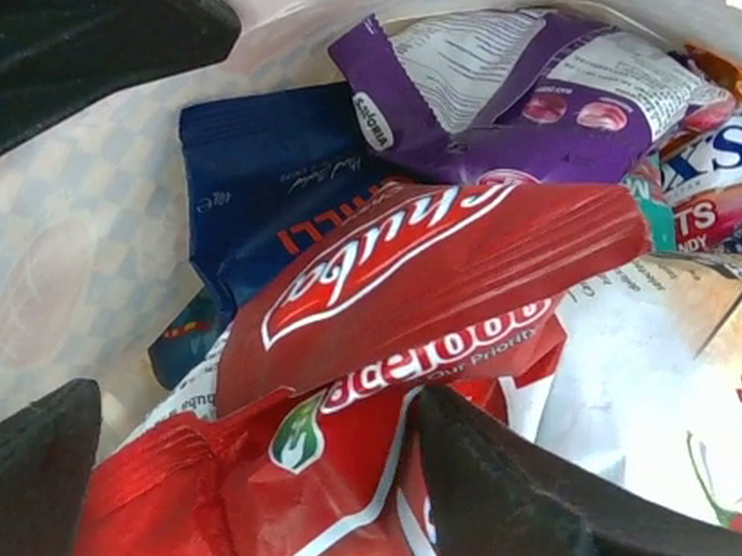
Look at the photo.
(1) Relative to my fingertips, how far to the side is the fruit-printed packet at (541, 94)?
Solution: From here, 10.1 centimeters right.
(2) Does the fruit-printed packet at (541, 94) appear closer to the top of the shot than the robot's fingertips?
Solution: Yes.
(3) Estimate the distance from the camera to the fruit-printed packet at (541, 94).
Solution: I'd say 25.9 centimeters.
